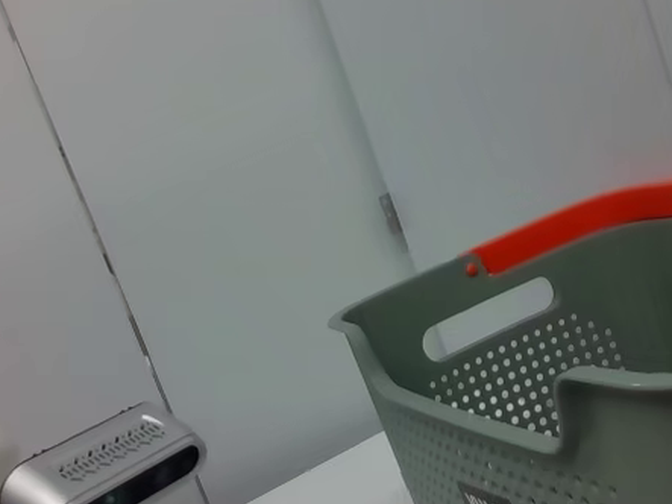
Of the surface at 448,189 and the surface at 446,272, the more remote from the camera is the surface at 448,189.
The depth of the surface at 25,126 is 89.4 centimetres.
As far as I can tell, the surface at 244,403 is 96.0 centimetres from the camera.
